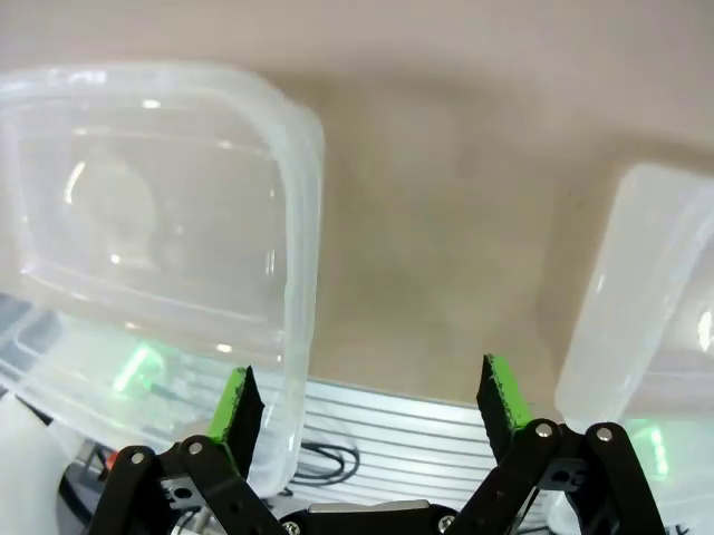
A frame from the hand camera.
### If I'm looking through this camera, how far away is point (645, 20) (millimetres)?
around 137mm

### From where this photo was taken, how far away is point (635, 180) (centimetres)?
around 17.7cm

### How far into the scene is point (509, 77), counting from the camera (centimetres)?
around 16.9cm

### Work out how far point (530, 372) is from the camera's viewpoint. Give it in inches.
around 9.7in

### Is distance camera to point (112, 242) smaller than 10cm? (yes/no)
no

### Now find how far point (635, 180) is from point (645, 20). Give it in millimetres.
around 88mm

